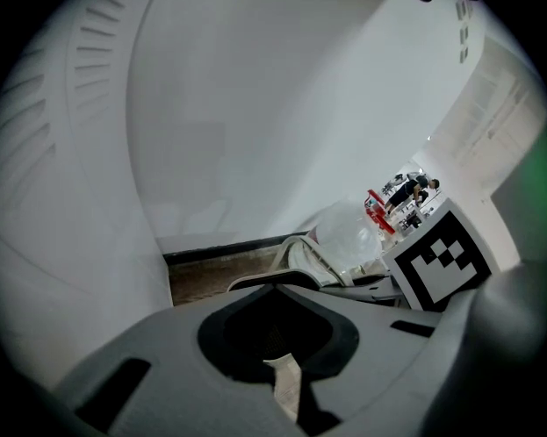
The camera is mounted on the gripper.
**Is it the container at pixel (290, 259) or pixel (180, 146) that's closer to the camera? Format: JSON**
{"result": "pixel (180, 146)"}

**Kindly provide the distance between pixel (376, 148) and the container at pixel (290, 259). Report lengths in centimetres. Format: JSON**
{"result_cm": 64}

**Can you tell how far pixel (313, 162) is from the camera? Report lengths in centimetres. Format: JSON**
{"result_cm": 34}

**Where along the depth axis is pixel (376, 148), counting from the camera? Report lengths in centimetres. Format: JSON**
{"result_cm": 39}

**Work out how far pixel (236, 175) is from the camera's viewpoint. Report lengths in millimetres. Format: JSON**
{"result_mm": 275}

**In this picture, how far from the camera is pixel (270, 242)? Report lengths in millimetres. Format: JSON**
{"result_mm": 700}

